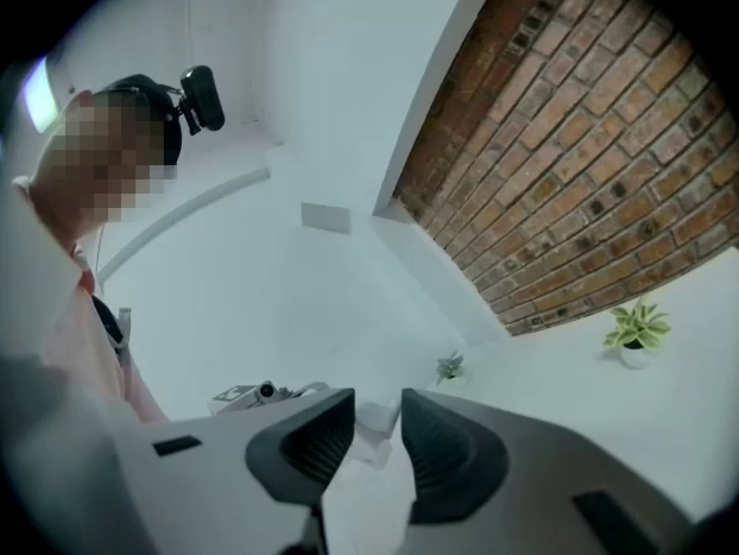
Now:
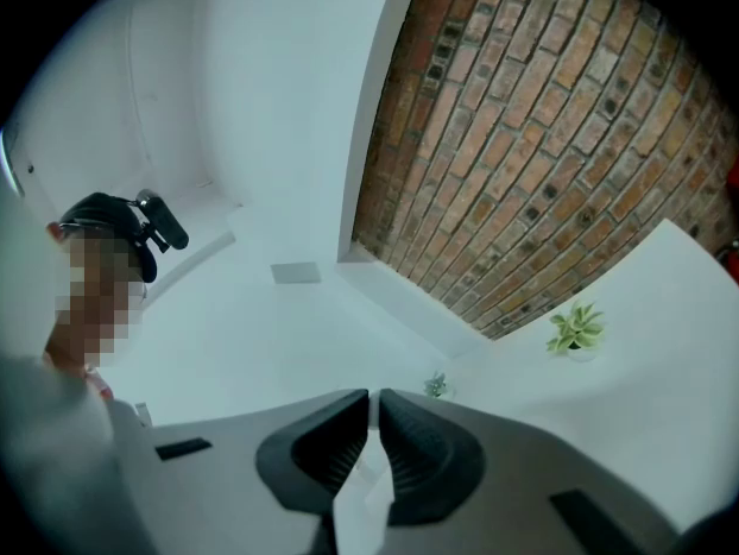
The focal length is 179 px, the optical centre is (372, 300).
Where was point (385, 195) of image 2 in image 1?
[442, 152]
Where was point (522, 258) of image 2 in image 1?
[574, 254]
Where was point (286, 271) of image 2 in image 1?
[316, 214]
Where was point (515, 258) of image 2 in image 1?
[567, 252]
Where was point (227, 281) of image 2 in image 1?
[253, 215]
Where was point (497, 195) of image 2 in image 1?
[564, 177]
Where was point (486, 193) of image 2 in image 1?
[554, 172]
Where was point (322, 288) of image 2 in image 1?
[350, 240]
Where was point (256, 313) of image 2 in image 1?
[275, 251]
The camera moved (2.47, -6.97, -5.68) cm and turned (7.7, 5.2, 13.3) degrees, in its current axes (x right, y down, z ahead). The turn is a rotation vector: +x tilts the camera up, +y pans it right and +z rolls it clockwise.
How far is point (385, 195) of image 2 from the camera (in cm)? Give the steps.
Match in image 1: (442, 152)
Lens distortion: too large to triangulate
Depth ~ 60.6 cm
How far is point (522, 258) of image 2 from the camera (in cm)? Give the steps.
Match in image 1: (574, 254)
Lens distortion: too large to triangulate
Depth ~ 45.3 cm
